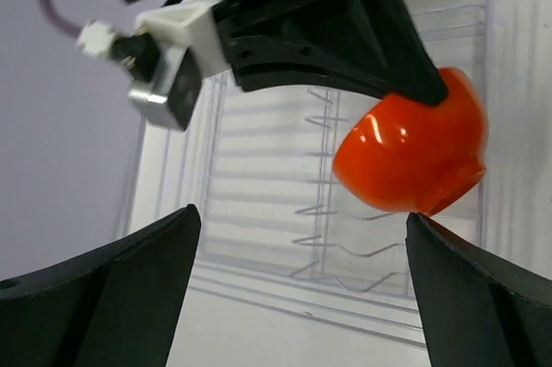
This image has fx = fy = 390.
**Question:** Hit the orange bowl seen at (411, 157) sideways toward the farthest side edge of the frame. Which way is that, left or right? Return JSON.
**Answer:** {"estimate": "left"}

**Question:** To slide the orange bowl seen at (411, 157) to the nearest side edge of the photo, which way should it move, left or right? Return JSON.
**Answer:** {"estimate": "right"}

